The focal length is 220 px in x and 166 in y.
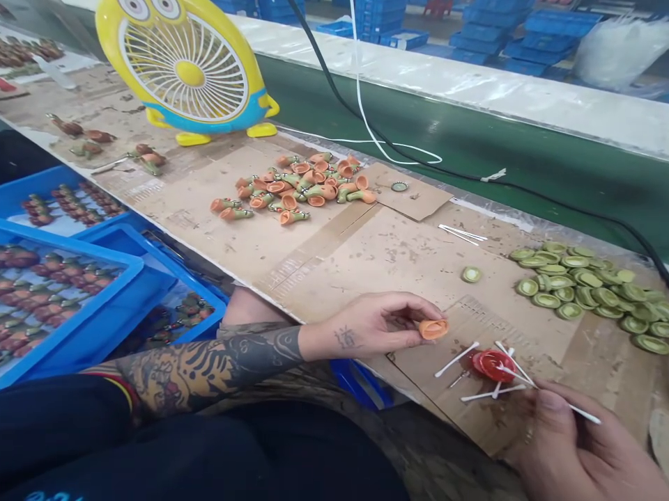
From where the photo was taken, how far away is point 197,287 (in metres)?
0.460

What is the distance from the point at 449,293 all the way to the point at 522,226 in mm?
224

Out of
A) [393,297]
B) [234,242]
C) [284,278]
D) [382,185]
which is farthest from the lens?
[382,185]

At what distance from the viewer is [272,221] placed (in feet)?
1.302

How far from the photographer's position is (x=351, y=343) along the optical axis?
0.217 m

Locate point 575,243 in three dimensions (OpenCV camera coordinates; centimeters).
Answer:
(41.3, -1.6, 35.3)

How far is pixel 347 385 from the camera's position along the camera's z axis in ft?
1.594

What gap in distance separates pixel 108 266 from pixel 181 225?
0.265m

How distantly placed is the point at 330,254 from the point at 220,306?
0.267 meters

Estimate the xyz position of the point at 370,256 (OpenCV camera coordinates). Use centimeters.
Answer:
(6.0, 1.3, 35.2)

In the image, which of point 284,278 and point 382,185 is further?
point 382,185

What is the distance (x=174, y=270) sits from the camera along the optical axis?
0.485 meters

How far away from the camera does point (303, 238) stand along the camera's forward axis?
37.7cm

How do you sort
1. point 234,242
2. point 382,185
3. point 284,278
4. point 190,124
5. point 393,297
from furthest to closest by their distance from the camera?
point 190,124
point 382,185
point 234,242
point 284,278
point 393,297

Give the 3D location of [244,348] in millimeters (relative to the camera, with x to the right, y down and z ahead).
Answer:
(-98, 144, 245)

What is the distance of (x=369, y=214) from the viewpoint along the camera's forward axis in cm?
39.8

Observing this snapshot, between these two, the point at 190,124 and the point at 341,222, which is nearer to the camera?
the point at 341,222

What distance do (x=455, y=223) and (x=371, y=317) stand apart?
0.954 ft

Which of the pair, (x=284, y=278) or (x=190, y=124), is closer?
(x=284, y=278)

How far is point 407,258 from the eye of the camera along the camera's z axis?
0.347m

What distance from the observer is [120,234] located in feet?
1.859

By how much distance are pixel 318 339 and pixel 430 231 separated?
290 millimetres

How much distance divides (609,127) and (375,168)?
2.171 feet
